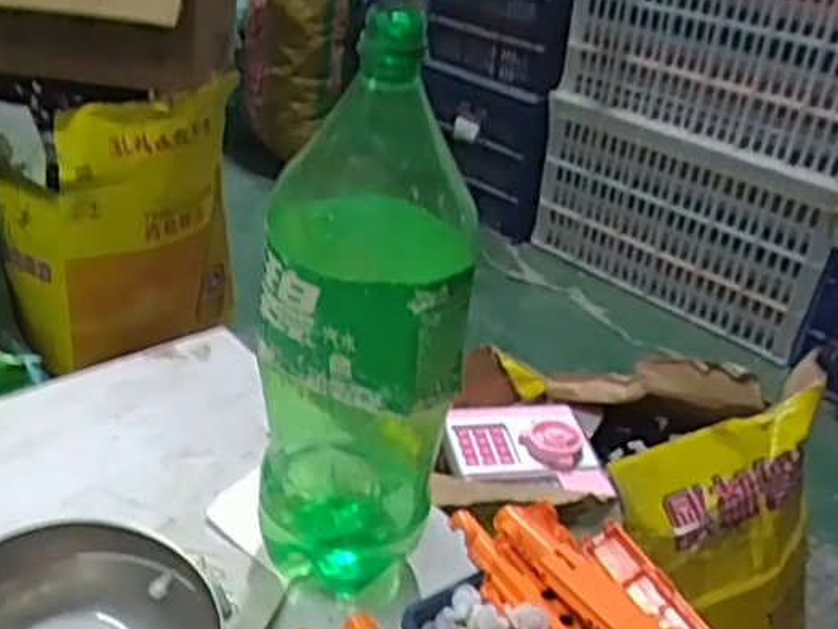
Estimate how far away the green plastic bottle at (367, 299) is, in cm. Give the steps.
Edges: (389, 8), (342, 598)
Physical size ≈ 32.2 cm
Size in pixels = √((389 − 342)² + (598 − 8)²) = 592 px
Focal length ≈ 900 px
Depth = focal length × physical size / size in pixels = 900 × 32.2 / 592 = 49.0 cm
